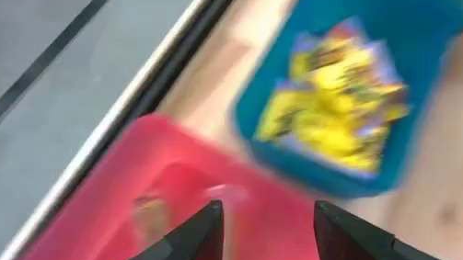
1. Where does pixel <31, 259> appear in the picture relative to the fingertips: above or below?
below
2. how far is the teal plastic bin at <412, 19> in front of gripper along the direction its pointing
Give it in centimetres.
19.6 cm
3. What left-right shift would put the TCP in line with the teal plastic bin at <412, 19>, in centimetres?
14.1 cm right
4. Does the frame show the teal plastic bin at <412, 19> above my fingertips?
yes
